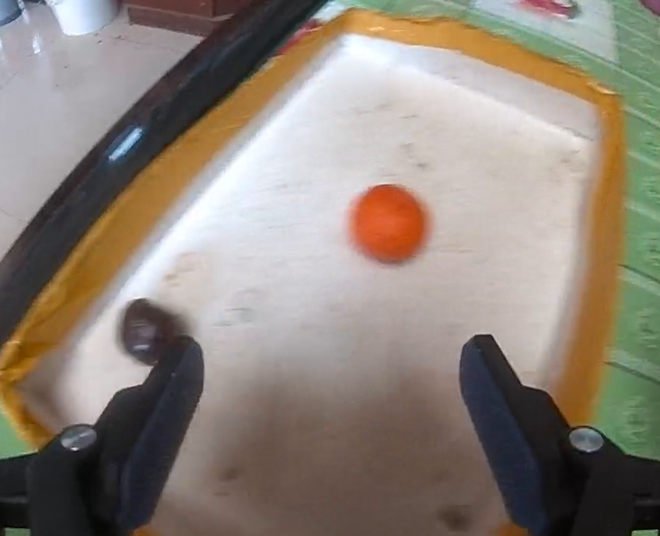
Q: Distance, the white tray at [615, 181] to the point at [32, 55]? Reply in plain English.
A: Measured in 3D, the distance from the white tray at [615, 181] to the point at [32, 55] is 197.3 cm.
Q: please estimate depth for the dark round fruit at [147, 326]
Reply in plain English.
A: In this image, the depth of the dark round fruit at [147, 326] is roughly 17.5 cm.
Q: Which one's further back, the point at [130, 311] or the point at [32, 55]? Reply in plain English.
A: Between the point at [130, 311] and the point at [32, 55], the greater distance from the camera belongs to the point at [32, 55].
